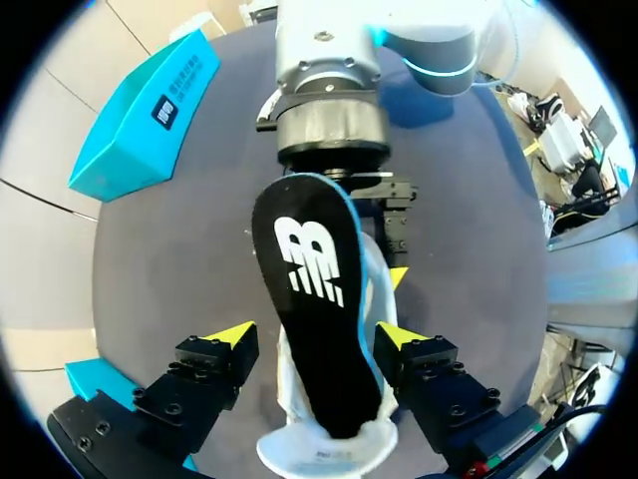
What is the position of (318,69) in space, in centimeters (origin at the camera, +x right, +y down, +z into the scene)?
(0.1, -13.5, 12.2)

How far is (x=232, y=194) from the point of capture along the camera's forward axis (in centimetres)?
26.5

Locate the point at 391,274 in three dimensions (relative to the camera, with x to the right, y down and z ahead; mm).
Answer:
(61, 25, 166)

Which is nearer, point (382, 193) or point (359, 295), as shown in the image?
point (359, 295)

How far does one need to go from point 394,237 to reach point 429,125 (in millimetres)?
220

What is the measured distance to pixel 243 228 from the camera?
9.99 inches

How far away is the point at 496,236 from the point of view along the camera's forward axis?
210 mm

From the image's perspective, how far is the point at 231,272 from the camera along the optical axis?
0.806 feet

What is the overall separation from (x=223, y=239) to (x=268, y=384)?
7.64 inches

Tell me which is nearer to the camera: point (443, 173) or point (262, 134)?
point (443, 173)

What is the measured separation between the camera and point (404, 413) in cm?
18.7

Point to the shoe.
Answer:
(324, 450)

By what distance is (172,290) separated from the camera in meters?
0.253

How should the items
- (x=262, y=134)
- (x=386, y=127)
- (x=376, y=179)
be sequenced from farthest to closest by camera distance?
(x=262, y=134), (x=376, y=179), (x=386, y=127)

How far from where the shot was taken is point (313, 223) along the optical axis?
4.15 inches

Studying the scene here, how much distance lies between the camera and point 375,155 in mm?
100

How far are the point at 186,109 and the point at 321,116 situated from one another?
388 mm

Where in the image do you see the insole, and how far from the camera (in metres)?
[314,289], 0.114 metres

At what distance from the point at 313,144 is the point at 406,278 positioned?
0.186m
